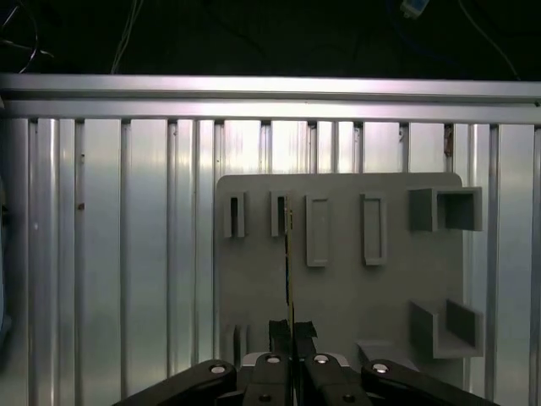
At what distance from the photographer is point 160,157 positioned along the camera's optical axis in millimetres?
287

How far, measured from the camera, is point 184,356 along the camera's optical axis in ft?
0.944

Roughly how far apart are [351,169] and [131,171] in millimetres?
189

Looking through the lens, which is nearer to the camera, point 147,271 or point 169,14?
point 147,271

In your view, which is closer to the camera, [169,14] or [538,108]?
[538,108]

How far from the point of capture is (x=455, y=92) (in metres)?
0.288

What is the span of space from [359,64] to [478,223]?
0.989 meters

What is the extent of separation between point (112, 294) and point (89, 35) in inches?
44.39

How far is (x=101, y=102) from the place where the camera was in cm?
28.5

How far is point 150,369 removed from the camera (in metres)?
0.287

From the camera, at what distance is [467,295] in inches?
11.44

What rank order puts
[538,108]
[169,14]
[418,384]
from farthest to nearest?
[169,14] → [538,108] → [418,384]

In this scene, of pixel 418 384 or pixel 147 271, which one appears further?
pixel 147 271

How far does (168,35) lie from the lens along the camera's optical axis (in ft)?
3.584

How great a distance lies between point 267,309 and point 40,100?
10.49 inches

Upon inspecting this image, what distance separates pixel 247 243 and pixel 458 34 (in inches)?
47.76

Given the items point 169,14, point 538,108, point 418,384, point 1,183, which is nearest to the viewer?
point 418,384

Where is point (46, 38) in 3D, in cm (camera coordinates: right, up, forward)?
(-73.8, 55.5, 108.8)

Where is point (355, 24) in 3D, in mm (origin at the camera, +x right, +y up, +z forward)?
(282, 605, 1096)

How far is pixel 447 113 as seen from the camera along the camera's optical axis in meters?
0.289

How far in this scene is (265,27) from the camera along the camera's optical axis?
1.093 metres

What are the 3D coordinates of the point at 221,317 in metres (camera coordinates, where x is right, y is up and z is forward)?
(-0.041, -0.093, 0.281)

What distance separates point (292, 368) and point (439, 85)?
268 millimetres
